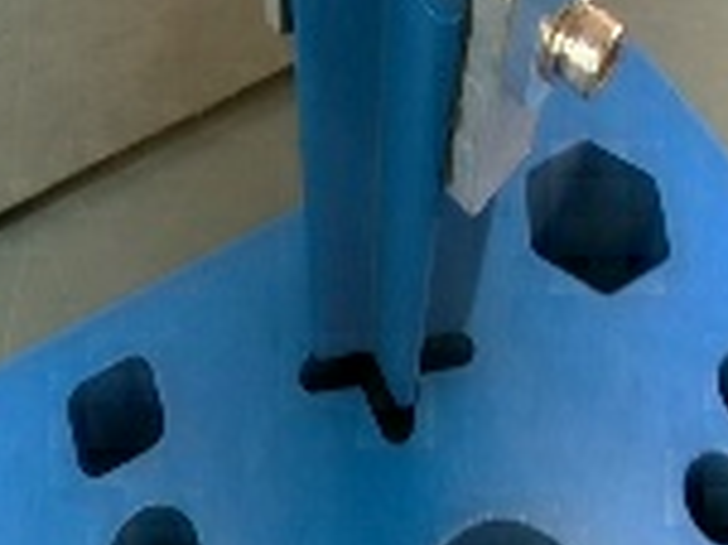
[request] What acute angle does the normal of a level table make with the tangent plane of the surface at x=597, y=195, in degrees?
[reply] 3 degrees.
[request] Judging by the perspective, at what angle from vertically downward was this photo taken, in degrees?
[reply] 35 degrees.
